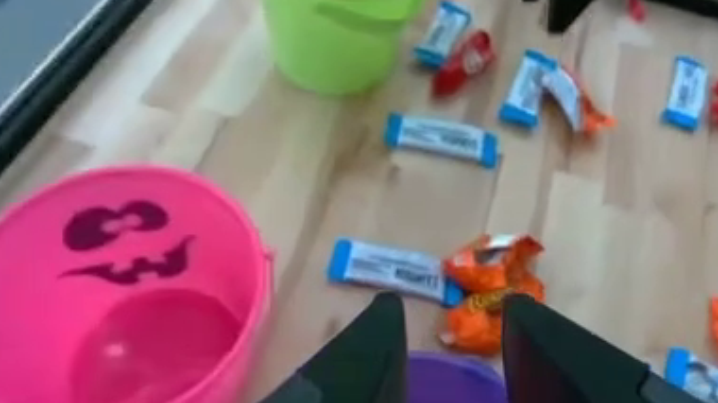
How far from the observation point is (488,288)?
419mm

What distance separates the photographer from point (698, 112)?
55.4cm

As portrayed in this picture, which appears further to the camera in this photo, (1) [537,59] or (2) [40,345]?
(1) [537,59]

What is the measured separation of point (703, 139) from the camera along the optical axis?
544 millimetres

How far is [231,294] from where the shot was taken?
0.394 meters

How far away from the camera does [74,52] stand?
53.6cm

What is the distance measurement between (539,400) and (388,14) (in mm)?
418

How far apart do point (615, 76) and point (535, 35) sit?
8.9cm

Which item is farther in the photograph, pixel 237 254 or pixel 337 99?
pixel 337 99

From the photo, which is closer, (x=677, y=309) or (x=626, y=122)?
(x=677, y=309)

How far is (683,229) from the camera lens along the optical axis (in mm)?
483

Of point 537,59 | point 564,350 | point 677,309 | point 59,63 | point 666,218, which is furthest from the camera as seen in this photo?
point 537,59

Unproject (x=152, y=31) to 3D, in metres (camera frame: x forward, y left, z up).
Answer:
(0.575, 0.188, 0.156)

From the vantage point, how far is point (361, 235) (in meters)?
0.462

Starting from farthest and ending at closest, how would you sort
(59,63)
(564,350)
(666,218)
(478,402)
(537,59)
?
(537,59) > (59,63) > (666,218) > (478,402) > (564,350)

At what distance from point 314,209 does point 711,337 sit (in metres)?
0.309

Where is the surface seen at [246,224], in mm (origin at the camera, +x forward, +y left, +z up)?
(326, 58, -12)

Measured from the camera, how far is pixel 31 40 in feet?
5.794

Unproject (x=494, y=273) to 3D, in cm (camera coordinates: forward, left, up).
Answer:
(42.0, -9.4, -5.0)

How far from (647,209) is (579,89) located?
0.400ft

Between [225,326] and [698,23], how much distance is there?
1.917 feet

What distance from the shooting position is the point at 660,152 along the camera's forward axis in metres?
0.531

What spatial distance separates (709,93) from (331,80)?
1.221ft
